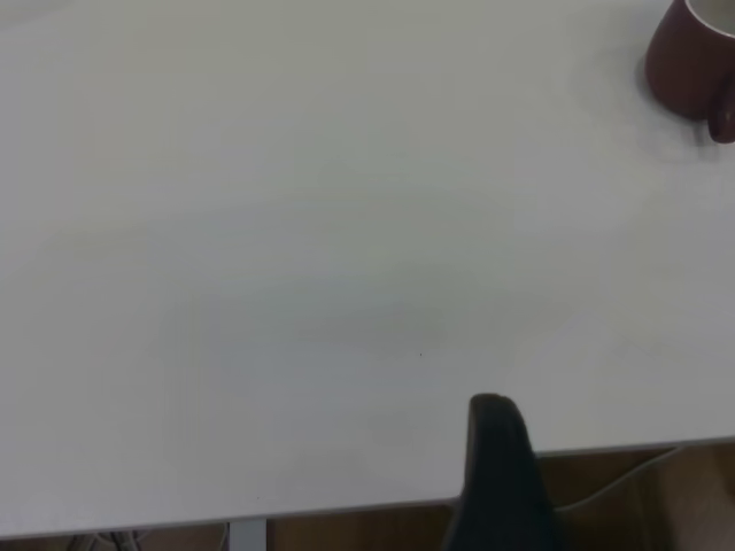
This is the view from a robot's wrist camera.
straight-line distance the red cup at 689,64 to the spot at pixel 30,247 ... 47.4 centimetres.
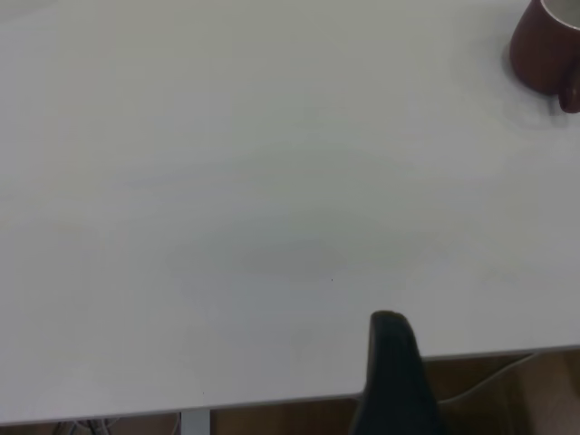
straight-line distance the red cup at 544,54 to the spot at pixel 226,186 ... 29.8 centimetres.
